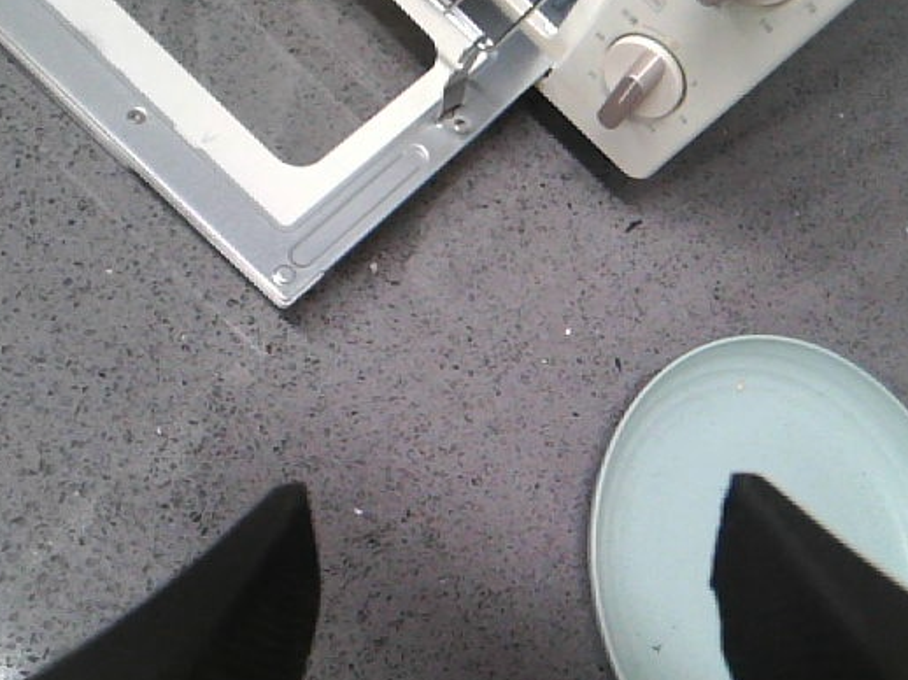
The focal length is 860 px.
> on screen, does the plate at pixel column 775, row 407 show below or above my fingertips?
Above.
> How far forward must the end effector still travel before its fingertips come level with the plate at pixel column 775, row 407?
271 millimetres.
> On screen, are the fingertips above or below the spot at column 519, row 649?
Above.
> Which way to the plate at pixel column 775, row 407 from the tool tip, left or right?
Right.
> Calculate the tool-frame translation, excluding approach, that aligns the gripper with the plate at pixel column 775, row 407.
123 millimetres right; 118 millimetres down.
